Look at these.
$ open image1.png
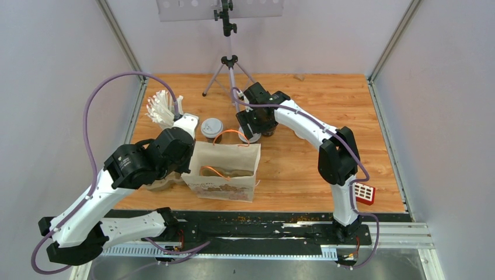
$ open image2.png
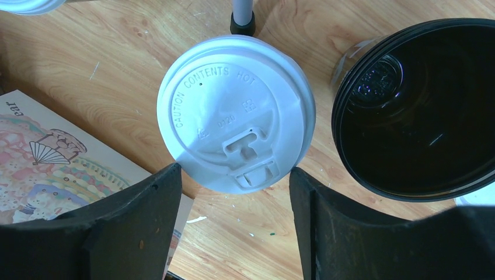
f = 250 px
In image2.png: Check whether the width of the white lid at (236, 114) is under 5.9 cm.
No.

